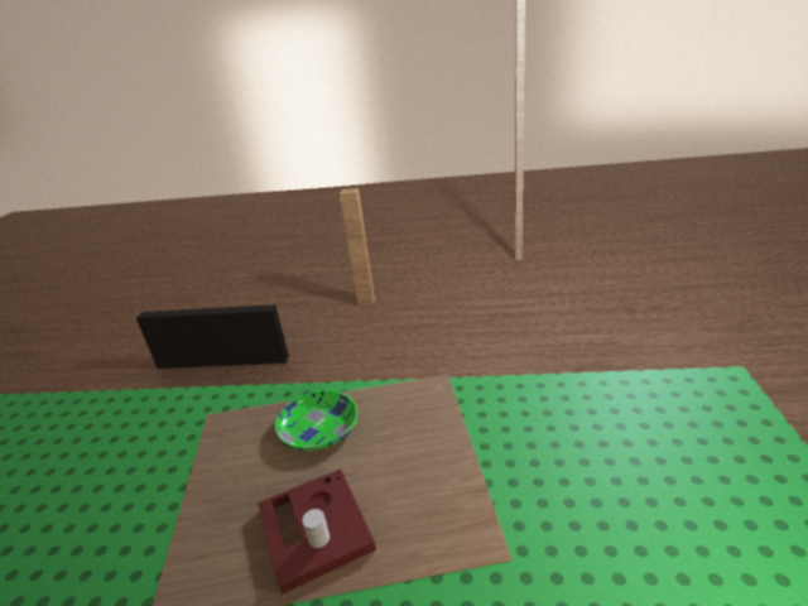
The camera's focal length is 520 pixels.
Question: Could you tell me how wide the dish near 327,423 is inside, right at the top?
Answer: 14.4 cm

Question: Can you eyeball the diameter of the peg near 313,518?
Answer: 2.9 cm

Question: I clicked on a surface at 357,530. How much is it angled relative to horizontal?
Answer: 0 deg

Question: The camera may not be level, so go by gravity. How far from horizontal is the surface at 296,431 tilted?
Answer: 2 deg

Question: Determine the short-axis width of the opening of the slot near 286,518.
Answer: 2.7 cm

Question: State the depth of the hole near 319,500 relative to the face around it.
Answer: 0.6 cm

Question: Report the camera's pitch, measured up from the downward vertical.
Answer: 60 deg

